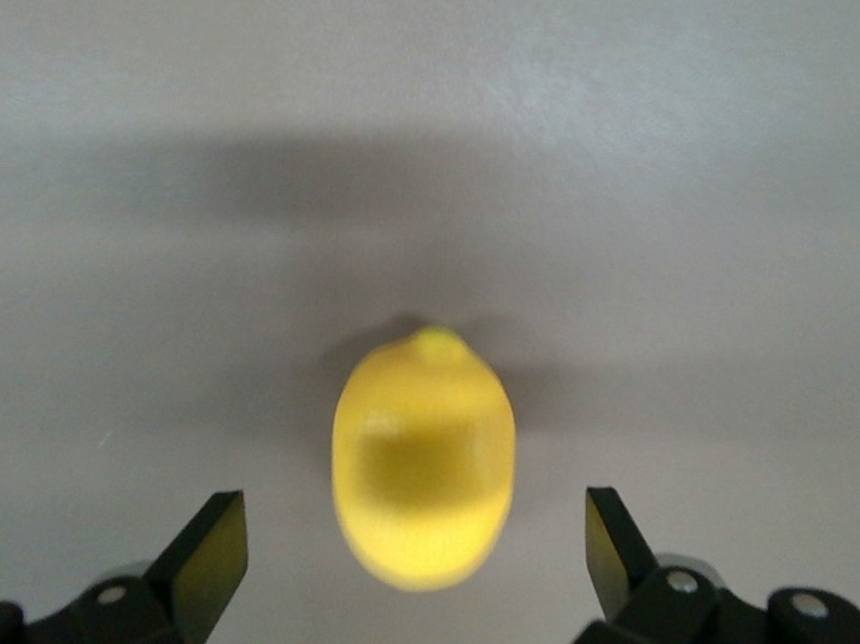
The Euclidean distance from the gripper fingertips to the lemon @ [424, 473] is 1.8 cm.
